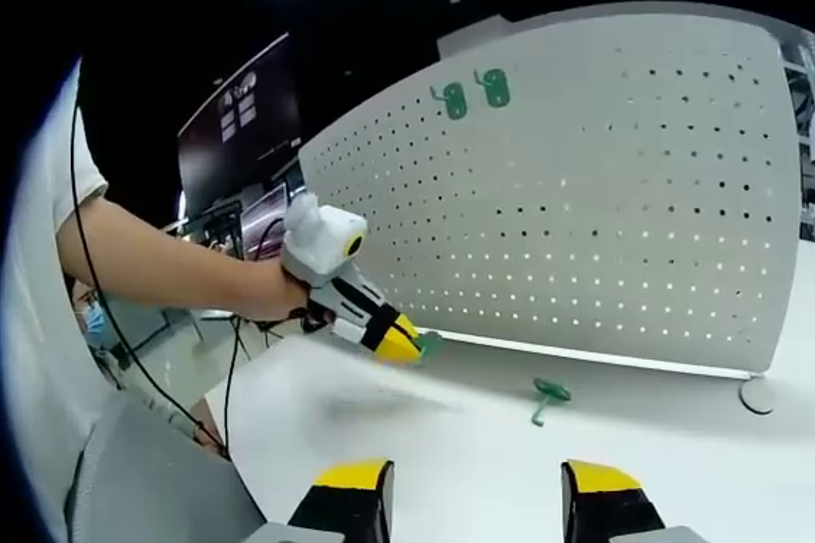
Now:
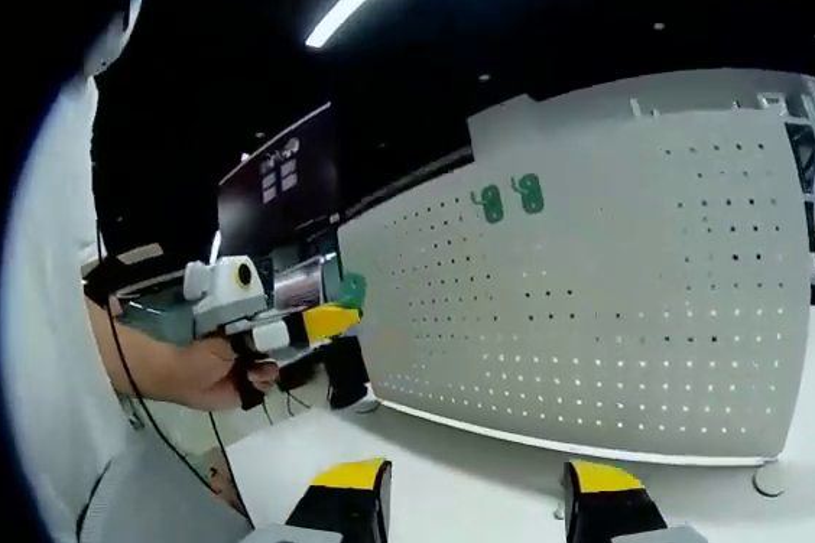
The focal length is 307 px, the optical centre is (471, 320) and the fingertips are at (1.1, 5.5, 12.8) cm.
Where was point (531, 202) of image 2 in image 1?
[495, 96]
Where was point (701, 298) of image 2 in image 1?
[683, 215]
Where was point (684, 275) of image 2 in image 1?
[664, 188]
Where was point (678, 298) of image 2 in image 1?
[658, 210]
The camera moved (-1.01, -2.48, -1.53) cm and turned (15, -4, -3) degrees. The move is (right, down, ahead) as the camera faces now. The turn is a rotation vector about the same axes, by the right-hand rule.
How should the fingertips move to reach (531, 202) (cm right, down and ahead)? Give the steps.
Same point in image 1: (495, 96)
Lens distortion: too large to triangulate
Depth ≈ 31.3 cm
Right of the camera ≈ 6.5 cm
Down from the camera ≈ -12.9 cm
From the fingertips = (right, down, depth) - fingertips = (6.5, -12.9, 31.3) - (1.1, 5.5, 12.8) = (5.4, -18.4, 18.5) cm
Between the fingers? no
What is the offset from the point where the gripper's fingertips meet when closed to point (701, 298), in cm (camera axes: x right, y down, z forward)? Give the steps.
Same point in image 1: (683, 215)
Lens distortion: too large to triangulate
Depth ≈ 23.1 cm
Right of the camera ≈ 21.9 cm
Down from the camera ≈ -2.1 cm
From the fingertips = (right, down, depth) - fingertips = (21.9, -2.1, 23.1) - (1.1, 5.5, 12.8) = (20.8, -7.6, 10.3) cm
Between the fingers? no
